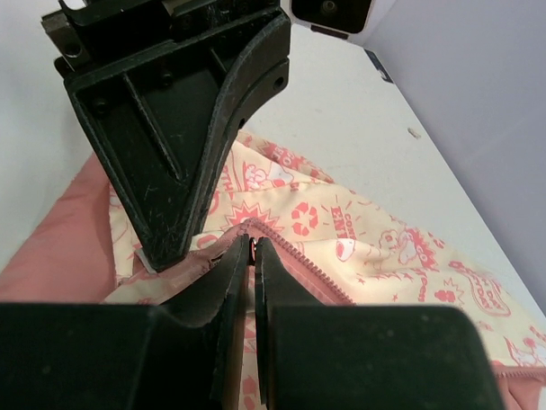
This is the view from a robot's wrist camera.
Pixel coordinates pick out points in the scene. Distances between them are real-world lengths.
direct distance pixel (13, 129)–pixel (317, 108) - 402 mm
depth at pixel (13, 129) - 292 mm
depth difference (pixel (317, 108) farther than pixel (290, 282)) - 462 mm
farther target (pixel (58, 209), pixel (383, 25)) - pixel (383, 25)
pixel (58, 209) distance from pixel (478, 72) - 688 mm
greater camera distance (pixel (478, 72), pixel (287, 112)) - pixel (478, 72)
true distance pixel (290, 282) to pixel (383, 25) - 868 mm
